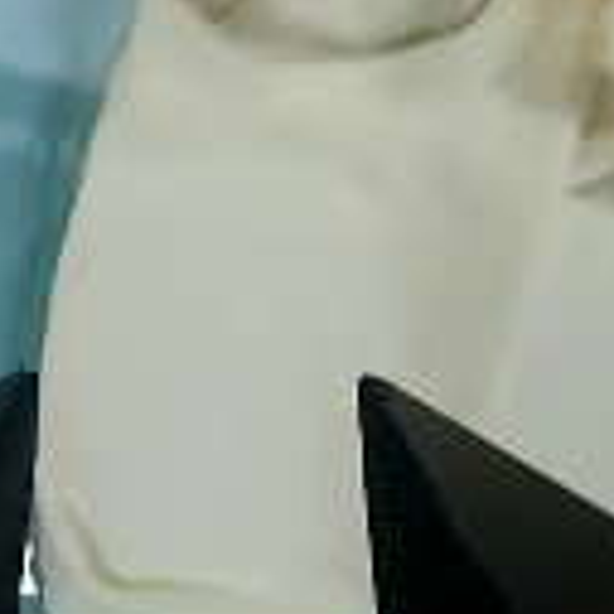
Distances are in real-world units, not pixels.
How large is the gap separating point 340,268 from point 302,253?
0.015 m

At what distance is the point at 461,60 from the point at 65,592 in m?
0.191

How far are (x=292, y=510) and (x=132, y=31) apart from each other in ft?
0.548

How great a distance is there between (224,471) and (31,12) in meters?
0.151

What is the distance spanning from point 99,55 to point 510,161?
139 mm

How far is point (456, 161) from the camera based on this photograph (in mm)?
347

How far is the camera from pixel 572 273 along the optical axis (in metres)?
0.391

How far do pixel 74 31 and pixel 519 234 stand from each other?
6.44 inches

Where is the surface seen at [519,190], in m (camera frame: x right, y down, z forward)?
(0.066, -0.036, 0.364)

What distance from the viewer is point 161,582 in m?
0.354

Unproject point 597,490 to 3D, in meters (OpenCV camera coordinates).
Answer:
(0.107, 0.068, 0.444)

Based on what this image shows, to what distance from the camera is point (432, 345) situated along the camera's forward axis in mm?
374

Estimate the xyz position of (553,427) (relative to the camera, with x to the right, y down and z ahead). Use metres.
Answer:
(0.086, 0.042, 0.417)

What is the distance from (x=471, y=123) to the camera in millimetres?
345

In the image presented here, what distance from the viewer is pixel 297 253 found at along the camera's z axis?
0.330 m

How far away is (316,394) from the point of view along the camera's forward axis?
358 millimetres

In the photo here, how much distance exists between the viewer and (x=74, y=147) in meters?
0.285

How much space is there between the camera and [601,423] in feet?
1.407
